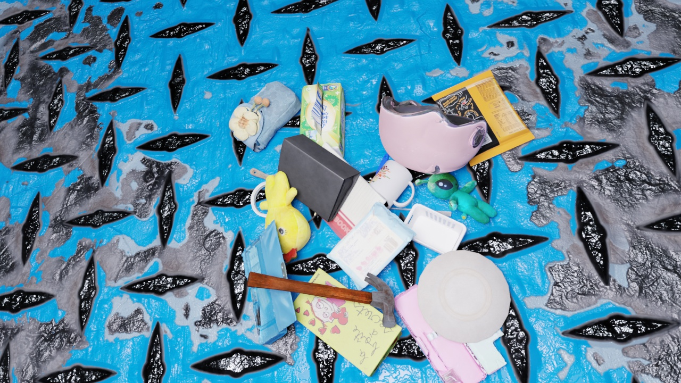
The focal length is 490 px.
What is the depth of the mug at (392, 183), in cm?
113.3
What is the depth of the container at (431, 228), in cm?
109.1
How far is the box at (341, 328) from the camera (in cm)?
103.8
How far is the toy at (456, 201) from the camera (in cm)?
110.9
